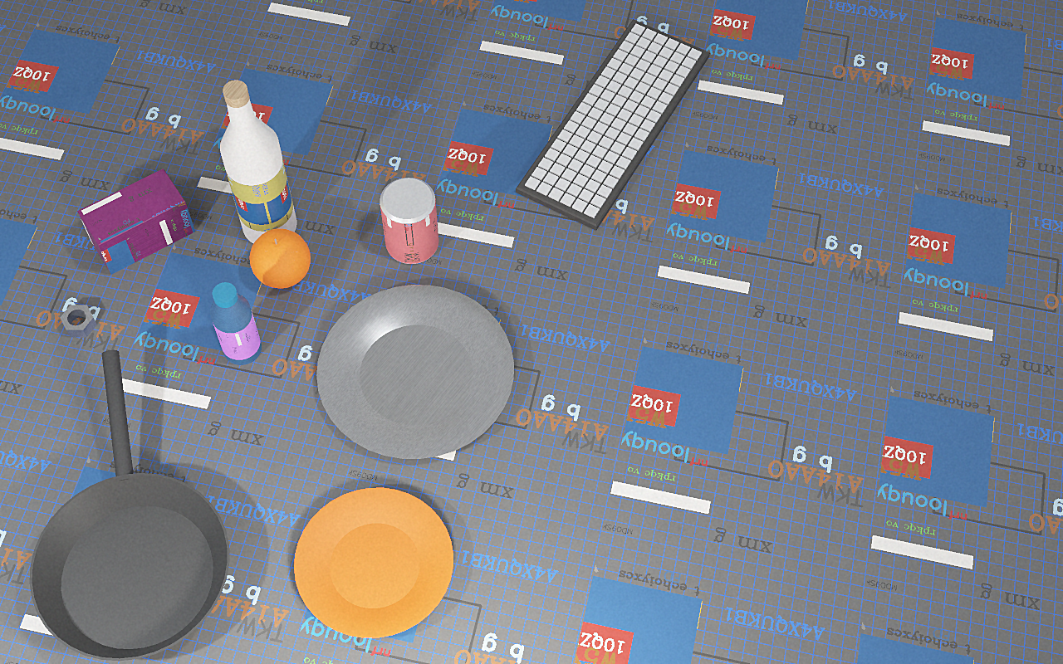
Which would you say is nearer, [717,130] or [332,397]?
[332,397]

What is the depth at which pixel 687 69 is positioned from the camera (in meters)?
2.256

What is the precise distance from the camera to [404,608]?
185.5 cm

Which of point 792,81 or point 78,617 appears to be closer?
point 78,617

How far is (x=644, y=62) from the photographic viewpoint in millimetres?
2262

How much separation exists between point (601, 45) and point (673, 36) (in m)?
0.109

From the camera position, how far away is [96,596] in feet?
6.119

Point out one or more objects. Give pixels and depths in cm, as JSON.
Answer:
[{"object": "box", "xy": [137, 221], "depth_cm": 204.7}, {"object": "can", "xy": [409, 220], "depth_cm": 201.2}]

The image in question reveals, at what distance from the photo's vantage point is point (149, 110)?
2232 mm

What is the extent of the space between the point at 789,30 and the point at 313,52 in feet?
2.366

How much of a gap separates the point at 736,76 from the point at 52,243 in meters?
1.016

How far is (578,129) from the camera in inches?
86.66

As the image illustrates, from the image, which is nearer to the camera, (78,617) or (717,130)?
(78,617)

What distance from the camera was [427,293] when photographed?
206.6 centimetres

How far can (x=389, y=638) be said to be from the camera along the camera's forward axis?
1.846 metres

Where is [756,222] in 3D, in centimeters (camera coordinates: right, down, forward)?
(31.6, -15.5, 214.6)

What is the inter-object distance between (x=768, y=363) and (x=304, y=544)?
65.4 cm

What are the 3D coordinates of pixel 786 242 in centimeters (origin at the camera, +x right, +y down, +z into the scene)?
(35.7, -12.5, 212.9)
